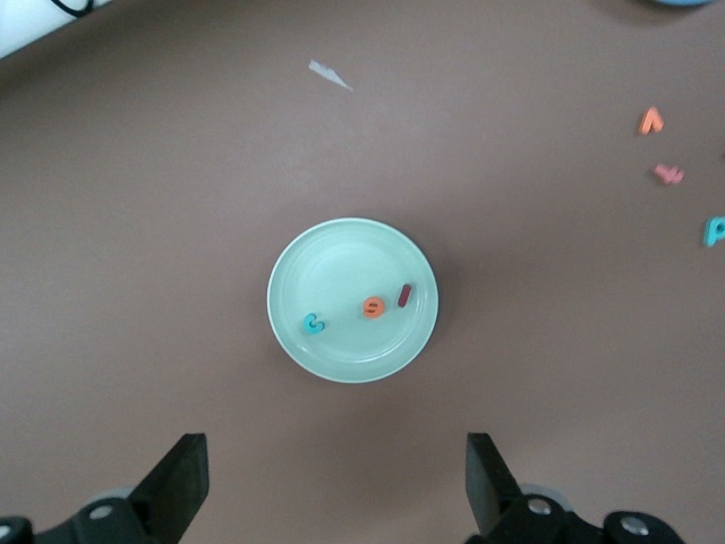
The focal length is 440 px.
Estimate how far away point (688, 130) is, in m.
0.494
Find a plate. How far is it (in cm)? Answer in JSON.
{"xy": [346, 261], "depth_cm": 51.8}
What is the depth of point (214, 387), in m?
0.555
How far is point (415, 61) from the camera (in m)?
0.480
